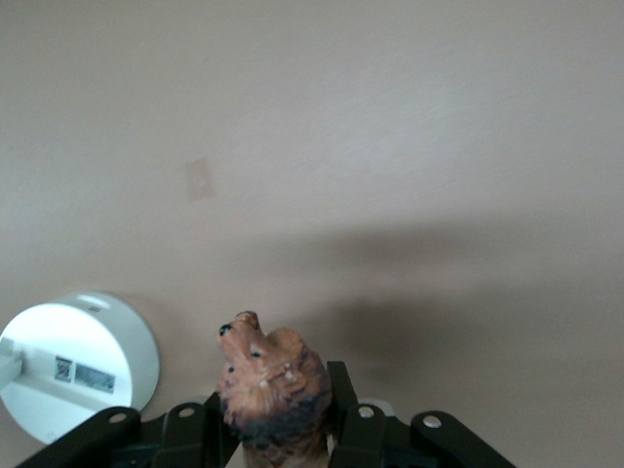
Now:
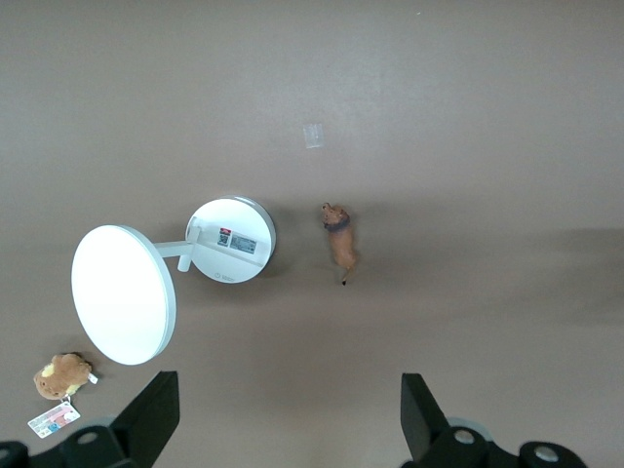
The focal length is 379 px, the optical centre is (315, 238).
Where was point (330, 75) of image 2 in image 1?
[212, 73]
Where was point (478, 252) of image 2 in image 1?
[533, 371]
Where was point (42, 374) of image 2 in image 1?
out of view
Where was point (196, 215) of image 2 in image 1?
[8, 336]
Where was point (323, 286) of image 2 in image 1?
hidden
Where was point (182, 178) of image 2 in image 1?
[9, 269]
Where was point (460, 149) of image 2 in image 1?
[469, 176]
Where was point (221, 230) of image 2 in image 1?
[57, 357]
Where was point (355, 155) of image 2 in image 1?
[273, 207]
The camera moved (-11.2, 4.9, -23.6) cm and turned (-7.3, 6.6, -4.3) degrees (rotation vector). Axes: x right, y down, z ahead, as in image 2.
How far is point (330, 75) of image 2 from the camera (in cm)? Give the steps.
Same point in image 1: (212, 73)
Lens distortion: small
Without the rotation = (212, 73) rotated by (7.3, -6.6, 4.3) degrees = (170, -6)
Shift in x = 170 - 330 = -160 px
Pixels from centre = 170 - 315 = -145 px
Depth = (focal length * move right - pixels from centre * move ahead) / shift = (379 * (-11.2) - (-145) * (-23.6)) / (-160) = (-4244.8 - 3422) / (-160) = -7666.8 / (-160) = 47.9 cm
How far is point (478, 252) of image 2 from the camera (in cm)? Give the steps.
Same point in image 1: (533, 371)
Lens distortion: small
Without the rotation = (533, 371) rotated by (7.3, -6.6, 4.3) degrees = (464, 326)
Shift in y = 326 - 252 = 74 px
Pixels from centre = 326 - 238 = 88 px
Depth = (focal length * move down - pixels from centre * move ahead) / shift = (379 * 4.9 - 88 * (-23.6)) / 74 = (1857.1 - (-2076.8)) / 74 = 3933.9 / 74 = 53.2 cm
